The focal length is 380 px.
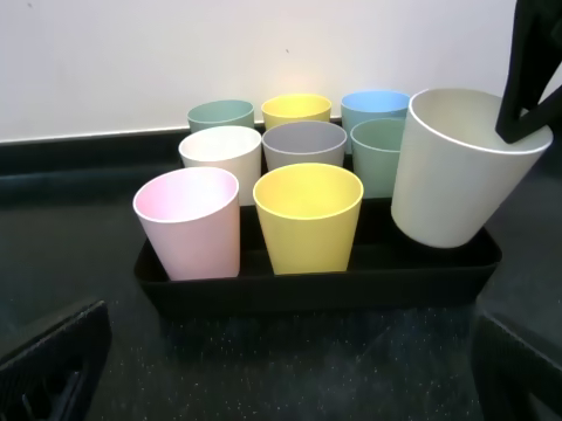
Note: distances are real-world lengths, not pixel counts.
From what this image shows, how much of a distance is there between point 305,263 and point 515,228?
220mm

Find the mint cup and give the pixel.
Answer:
(375,147)

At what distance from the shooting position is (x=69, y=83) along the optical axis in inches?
19.45

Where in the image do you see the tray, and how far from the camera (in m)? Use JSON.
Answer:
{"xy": [315, 287], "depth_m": 0.268}

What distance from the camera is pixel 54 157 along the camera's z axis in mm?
527

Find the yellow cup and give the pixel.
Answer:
(309, 216)

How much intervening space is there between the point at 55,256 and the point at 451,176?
1.193 ft

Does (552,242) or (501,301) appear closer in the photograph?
(501,301)

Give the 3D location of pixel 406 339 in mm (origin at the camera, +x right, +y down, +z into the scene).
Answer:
(86, 89, 262)

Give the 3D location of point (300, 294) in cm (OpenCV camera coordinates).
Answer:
(1.4, 6.0, 27.2)

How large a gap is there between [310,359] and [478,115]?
0.192m

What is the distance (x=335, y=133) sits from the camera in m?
0.368

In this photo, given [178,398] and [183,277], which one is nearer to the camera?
[178,398]

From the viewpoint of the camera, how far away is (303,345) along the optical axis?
264mm

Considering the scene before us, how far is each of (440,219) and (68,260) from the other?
337mm

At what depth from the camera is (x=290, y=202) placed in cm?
30.6

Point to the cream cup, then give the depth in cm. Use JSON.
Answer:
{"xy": [452, 170], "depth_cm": 21.2}

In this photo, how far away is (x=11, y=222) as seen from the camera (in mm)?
435

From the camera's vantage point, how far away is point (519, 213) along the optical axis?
1.232 feet

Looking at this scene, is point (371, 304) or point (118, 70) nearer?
point (371, 304)

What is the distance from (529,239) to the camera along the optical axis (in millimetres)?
342
